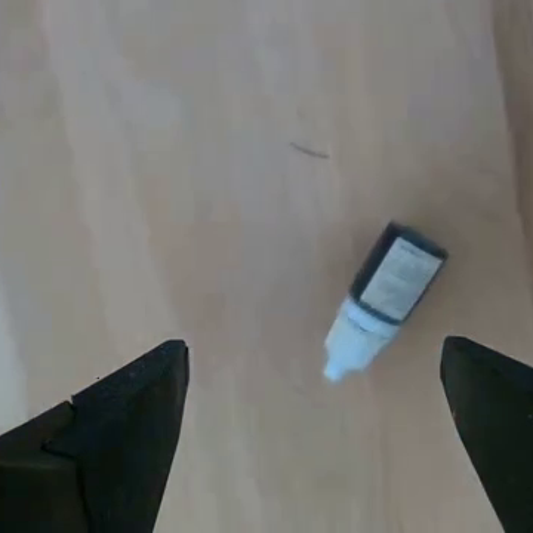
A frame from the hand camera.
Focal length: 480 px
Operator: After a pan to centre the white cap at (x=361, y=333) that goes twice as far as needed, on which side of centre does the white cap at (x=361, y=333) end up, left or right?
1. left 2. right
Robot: 1. left
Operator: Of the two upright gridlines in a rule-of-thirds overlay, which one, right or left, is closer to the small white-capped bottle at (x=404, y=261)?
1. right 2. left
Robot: 1. right
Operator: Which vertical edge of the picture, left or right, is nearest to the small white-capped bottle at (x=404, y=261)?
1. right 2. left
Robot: 1. right
